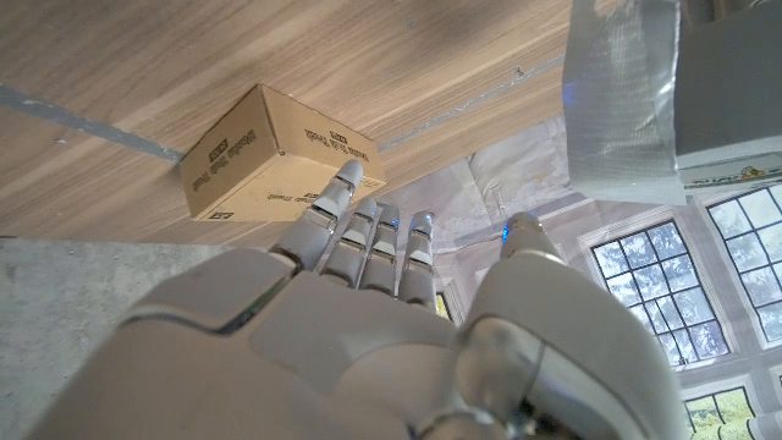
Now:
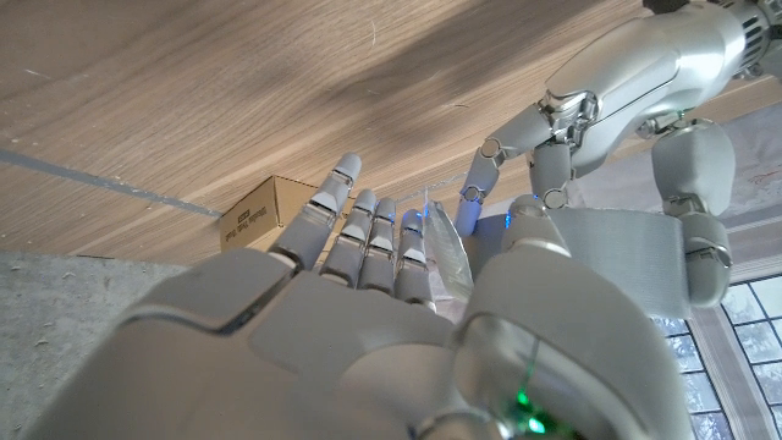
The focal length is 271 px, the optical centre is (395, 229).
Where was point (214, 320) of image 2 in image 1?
on the gripper
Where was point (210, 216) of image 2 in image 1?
[165, 159]
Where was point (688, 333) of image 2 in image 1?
[687, 252]
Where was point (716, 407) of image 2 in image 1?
[711, 316]
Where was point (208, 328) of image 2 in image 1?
on the gripper
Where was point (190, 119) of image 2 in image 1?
out of view
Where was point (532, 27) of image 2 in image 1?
out of view
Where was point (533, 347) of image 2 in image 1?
moved
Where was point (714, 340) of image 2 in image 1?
[710, 255]
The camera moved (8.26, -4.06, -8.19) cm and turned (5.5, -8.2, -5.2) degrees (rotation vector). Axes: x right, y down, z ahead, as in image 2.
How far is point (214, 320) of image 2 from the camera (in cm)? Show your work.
Match in image 1: it moves with the camera, so can't triangulate
Depth by eye ≈ 5.5 cm
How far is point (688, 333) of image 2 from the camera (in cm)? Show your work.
Match in image 1: (687, 252)
Lens distortion: small, but non-square pixels can throw off triangulation
Depth by eye ≈ 54.3 cm
